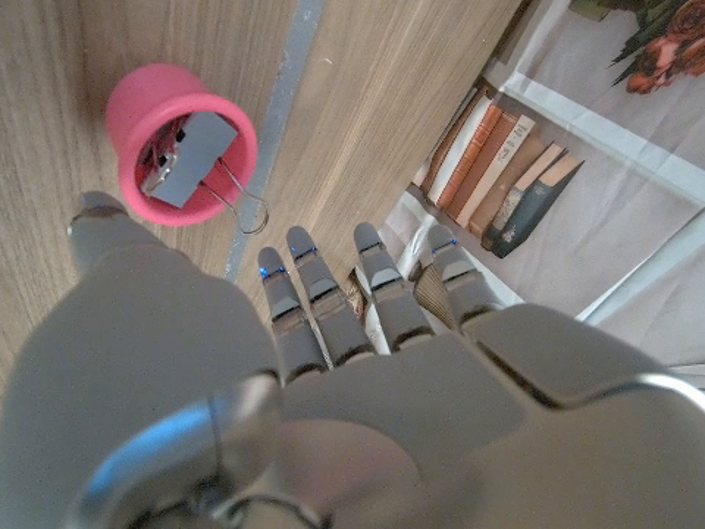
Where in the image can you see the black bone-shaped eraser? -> This photo doesn't show any black bone-shaped eraser.
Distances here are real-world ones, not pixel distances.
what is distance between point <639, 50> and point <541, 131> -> The Euclidean distance from point <639, 50> to point <541, 131> measures 3.1 inches.
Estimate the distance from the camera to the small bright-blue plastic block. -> I don't see any small bright-blue plastic block in this image.
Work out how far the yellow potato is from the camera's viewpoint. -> I don't see any yellow potato in this image.
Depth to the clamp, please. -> The clamp is at a depth of 5.9 inches.
